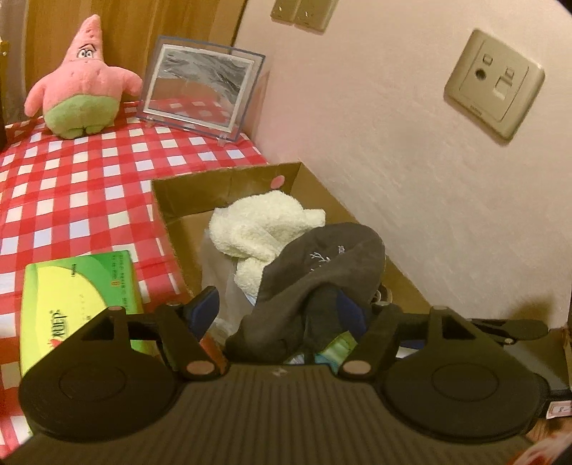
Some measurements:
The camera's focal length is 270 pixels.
**Question:** Which of the two, the glossy checked tablecloth near (x=72, y=186) or the smooth matt grey cloth near (x=333, y=264), is further from the camera?
[1] the glossy checked tablecloth
[2] the smooth matt grey cloth
**Answer:** 1

**Question:** What distance is the fluffy cream terry towel near (x=265, y=229) from the camera at?
[1] 26.1 centimeters
[2] 12.4 centimeters
**Answer:** 1

**Question:** How far does point (x=340, y=171) lie from the point of view of this shot?
[1] 35.7 centimeters
[2] 61.2 centimeters
**Answer:** 1

**Question:** whats closer to the camera point (x=247, y=259) or point (x=291, y=179)
[1] point (x=247, y=259)
[2] point (x=291, y=179)
**Answer:** 1

**Question:** distance from camera to point (x=315, y=15)?
[1] 7.0 centimeters
[2] 31.8 centimeters
[3] 14.9 centimeters
**Answer:** 2

